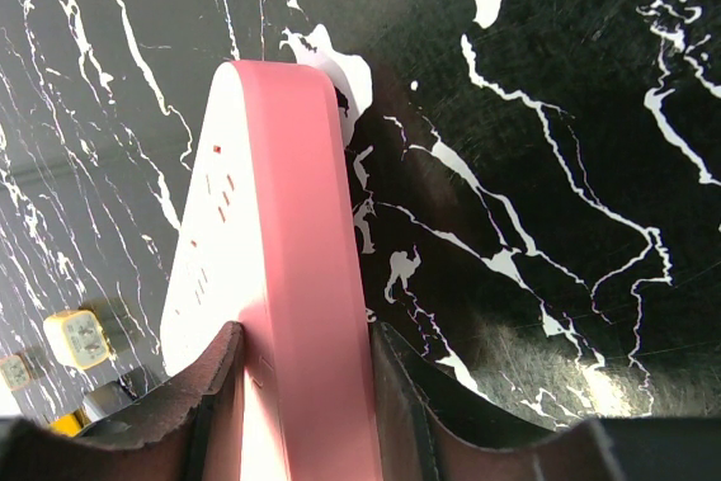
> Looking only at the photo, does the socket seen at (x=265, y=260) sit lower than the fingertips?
No
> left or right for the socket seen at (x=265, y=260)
Left
